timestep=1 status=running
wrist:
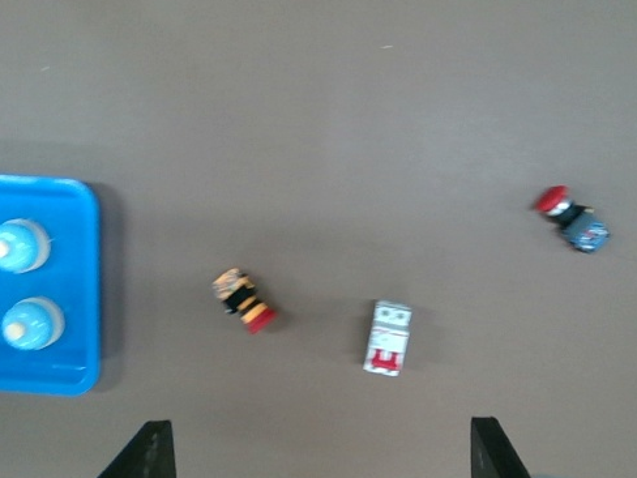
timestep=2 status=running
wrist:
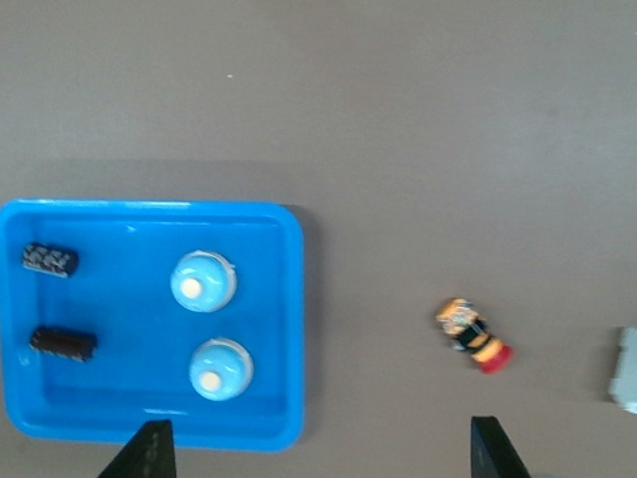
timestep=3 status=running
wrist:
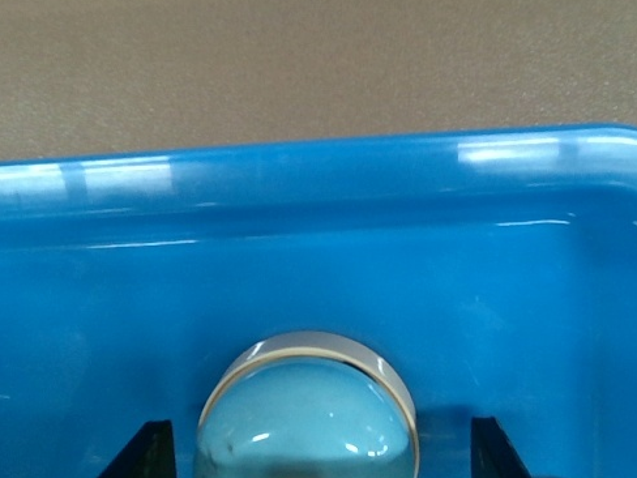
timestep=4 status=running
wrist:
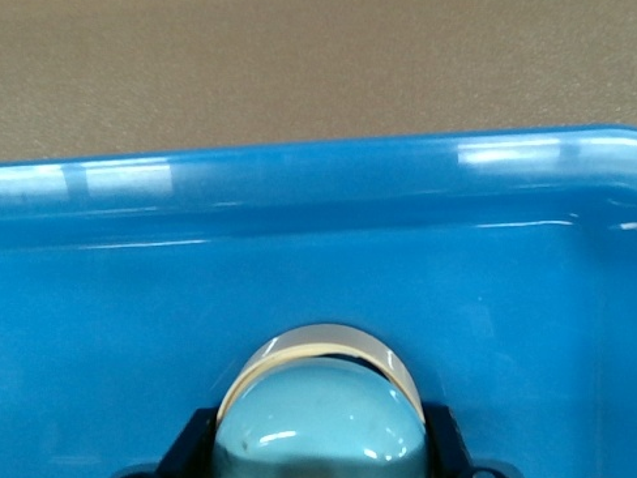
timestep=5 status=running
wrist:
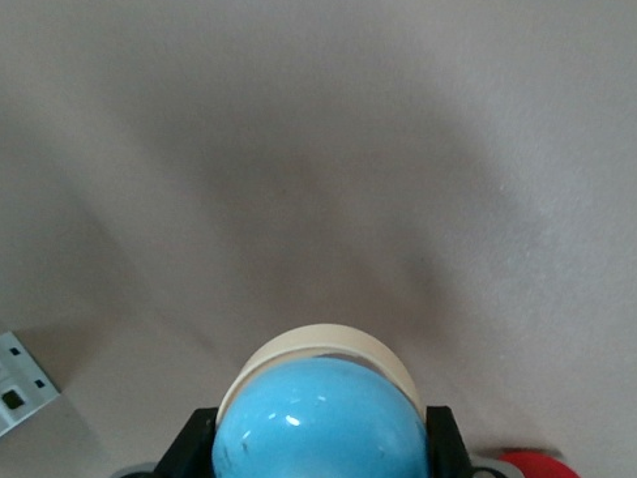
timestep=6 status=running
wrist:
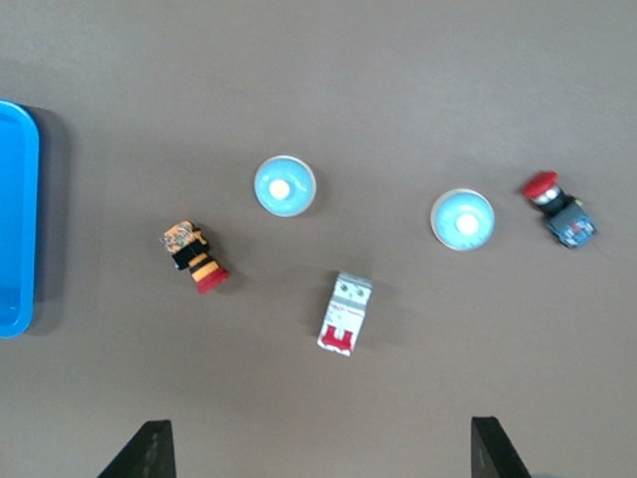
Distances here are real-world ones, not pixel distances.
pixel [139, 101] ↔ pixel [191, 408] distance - 0.356 m.
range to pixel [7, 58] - 0.559 m.
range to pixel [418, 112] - 0.512 m.
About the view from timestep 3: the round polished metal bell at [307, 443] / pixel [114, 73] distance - 0.114 m.
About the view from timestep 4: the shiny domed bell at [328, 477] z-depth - 0.116 m.
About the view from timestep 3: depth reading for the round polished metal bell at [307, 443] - 0.119 m.
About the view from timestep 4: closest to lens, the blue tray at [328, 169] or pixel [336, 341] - The blue tray at [328, 169].
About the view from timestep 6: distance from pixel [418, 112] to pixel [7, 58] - 0.439 m.
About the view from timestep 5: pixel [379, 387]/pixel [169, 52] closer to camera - Pixel [379, 387].
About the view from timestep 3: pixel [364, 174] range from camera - 0.113 m.
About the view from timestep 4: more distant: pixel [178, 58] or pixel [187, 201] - Pixel [178, 58].
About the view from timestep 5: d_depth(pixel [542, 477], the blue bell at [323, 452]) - 0.055 m.
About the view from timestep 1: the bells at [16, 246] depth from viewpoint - 0.610 m.
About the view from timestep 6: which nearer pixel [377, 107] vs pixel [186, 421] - Pixel [377, 107].
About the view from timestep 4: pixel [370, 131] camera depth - 0.143 m.
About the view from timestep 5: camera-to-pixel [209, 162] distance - 0.197 m.
